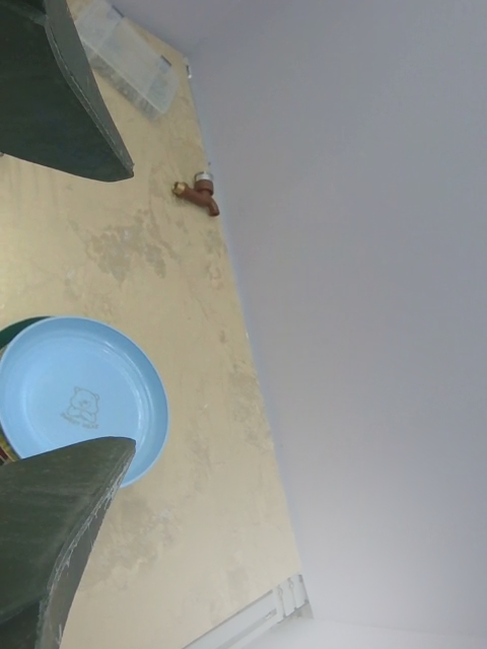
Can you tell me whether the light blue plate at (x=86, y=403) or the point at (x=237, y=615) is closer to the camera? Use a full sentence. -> Weighing the light blue plate at (x=86, y=403) against the point at (x=237, y=615) for camera distance, the nearer is the light blue plate at (x=86, y=403).
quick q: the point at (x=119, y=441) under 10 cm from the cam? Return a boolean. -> false
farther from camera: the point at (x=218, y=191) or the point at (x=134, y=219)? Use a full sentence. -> As for the point at (x=218, y=191) and the point at (x=134, y=219), the farther away is the point at (x=218, y=191).
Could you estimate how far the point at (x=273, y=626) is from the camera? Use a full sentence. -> From the viewpoint of this photo, the point at (x=273, y=626) is 71.6 cm away.
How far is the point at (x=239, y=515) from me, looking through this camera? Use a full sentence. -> The z-distance from the camera to the point at (x=239, y=515) is 67.4 cm.
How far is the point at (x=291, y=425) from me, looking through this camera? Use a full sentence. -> The distance between the lens and the point at (x=291, y=425) is 77.2 cm.
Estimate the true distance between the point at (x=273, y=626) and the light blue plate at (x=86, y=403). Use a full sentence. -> From the point at (x=273, y=626) to the light blue plate at (x=86, y=403) it is 50.9 cm.
